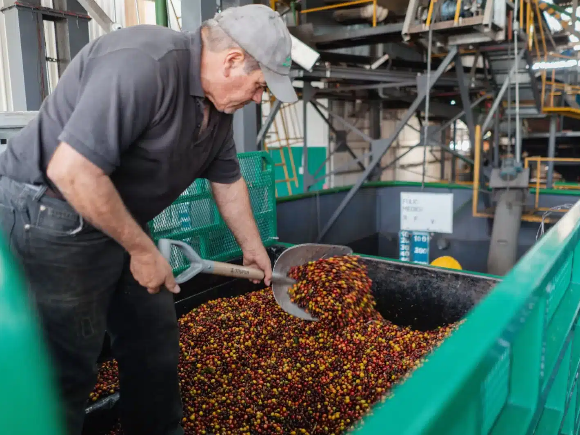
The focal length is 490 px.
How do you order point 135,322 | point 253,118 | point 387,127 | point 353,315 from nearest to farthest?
point 135,322, point 353,315, point 253,118, point 387,127

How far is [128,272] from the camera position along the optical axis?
2.04 metres

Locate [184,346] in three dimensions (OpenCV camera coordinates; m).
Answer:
(-0.68, 0.83, 3.15)

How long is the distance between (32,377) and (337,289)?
102 inches

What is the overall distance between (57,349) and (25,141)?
760 mm

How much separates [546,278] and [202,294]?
3.08 metres

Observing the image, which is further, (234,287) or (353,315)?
(234,287)

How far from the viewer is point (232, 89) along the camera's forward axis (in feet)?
5.93

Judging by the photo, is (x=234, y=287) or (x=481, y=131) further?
(x=481, y=131)

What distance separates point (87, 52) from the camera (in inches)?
66.4

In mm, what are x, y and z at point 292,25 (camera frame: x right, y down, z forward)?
(37, -2518, 6383)

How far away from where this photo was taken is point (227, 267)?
238 cm

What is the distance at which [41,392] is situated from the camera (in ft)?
2.33

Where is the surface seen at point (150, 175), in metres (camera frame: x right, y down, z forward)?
(-0.53, -0.16, 1.84)

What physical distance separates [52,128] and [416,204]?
344 centimetres

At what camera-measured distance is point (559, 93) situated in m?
8.96

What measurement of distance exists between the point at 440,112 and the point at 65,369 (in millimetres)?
9640

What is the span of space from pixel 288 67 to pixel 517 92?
11.8 ft

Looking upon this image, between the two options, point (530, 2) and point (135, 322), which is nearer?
point (135, 322)

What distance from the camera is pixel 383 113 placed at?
1409 centimetres

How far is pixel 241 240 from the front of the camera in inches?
103

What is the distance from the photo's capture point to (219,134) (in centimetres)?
208

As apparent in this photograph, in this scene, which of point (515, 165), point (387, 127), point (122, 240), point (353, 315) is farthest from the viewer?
point (387, 127)
